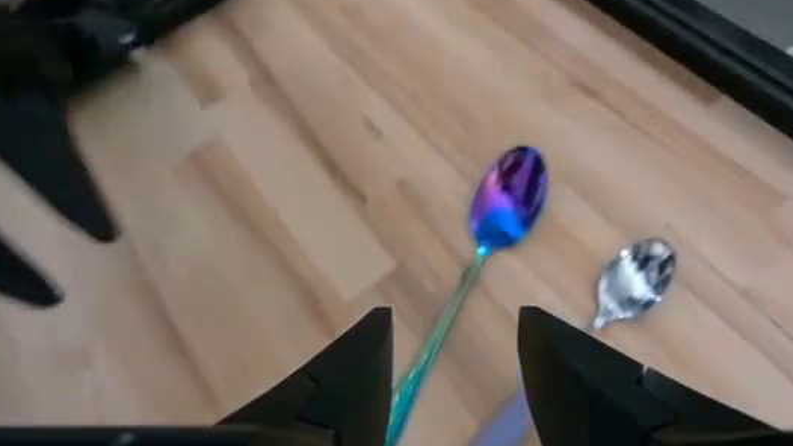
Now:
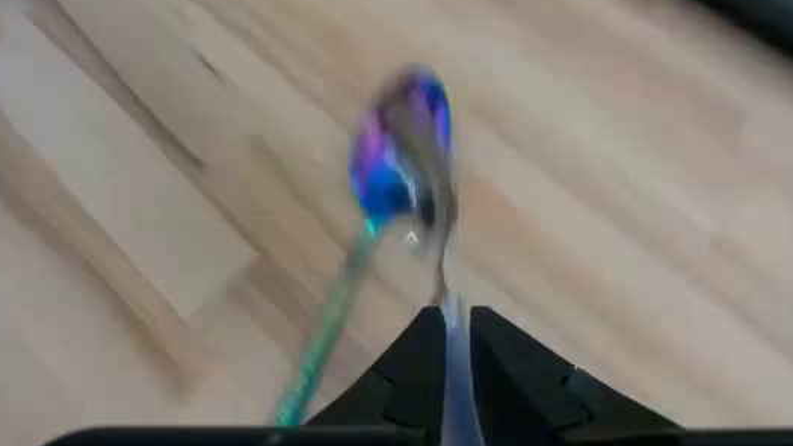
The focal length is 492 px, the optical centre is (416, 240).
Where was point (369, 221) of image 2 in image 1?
[480, 250]
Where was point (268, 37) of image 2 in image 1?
[414, 108]
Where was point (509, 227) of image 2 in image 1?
[583, 264]
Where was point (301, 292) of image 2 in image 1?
[427, 294]
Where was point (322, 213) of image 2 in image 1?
[446, 240]
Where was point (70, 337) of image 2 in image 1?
[269, 306]
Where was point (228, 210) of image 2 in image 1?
[380, 231]
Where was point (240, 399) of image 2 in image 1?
hidden
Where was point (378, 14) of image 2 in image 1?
[496, 97]
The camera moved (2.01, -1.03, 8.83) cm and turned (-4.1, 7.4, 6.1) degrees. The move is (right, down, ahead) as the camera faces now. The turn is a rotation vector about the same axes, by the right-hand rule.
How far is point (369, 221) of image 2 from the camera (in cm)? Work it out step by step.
Same point in image 1: (480, 250)
Lens distortion: small
With the camera's turn undone = (480, 250) rotated by (4.1, -7.4, -6.1) degrees = (415, 211)
Shift in x = 415 − 369 = 46 px
Pixels from centre = 415 − 416 = -1 px
Depth = (focal length × move right − pixels from centre × move ahead) / shift = (492 × 2.01 − (-1) × 8.83) / 46 = (988.92 − (-8.83)) / 46 = 997.75 / 46 = 21.7 cm
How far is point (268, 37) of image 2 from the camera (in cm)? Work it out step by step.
Same point in image 1: (414, 108)
Lens distortion: small
With the camera's turn undone = (414, 108) rotated by (4.1, -7.4, -6.1) degrees = (333, 72)
Shift in x = 333 − 268 = 65 px
Pixels from centre = 333 − 416 = -83 px
Depth = (focal length × move right − pixels from centre × move ahead) / shift = (492 × 2.01 − (-83) × 8.83) / 65 = (988.92 − (-732.89)) / 65 = 1721.81 / 65 = 26.5 cm
